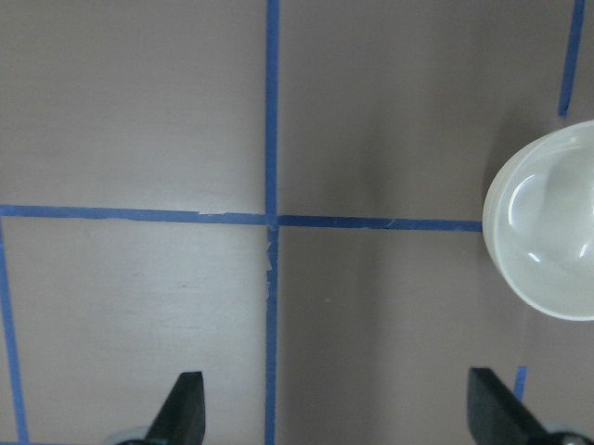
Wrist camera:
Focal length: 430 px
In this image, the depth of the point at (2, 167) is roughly 0.448 m.
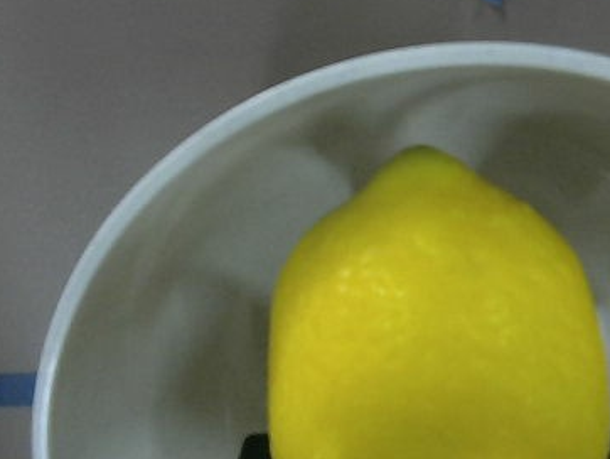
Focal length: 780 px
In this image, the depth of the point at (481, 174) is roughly 0.183 m.
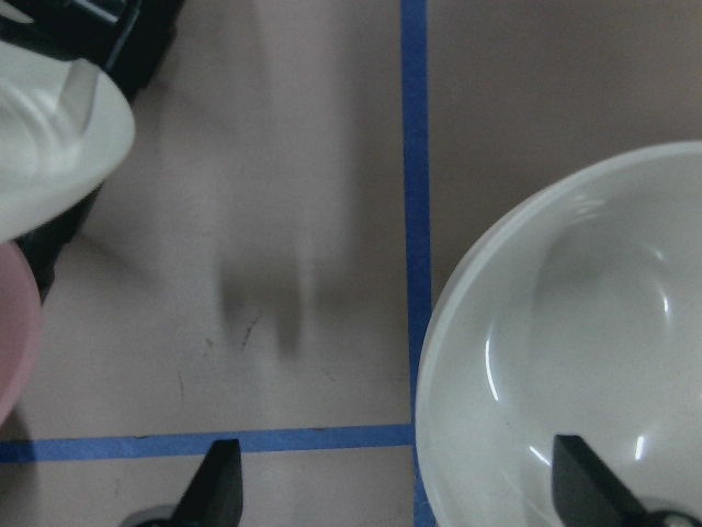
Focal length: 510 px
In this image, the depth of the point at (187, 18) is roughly 0.190 m.
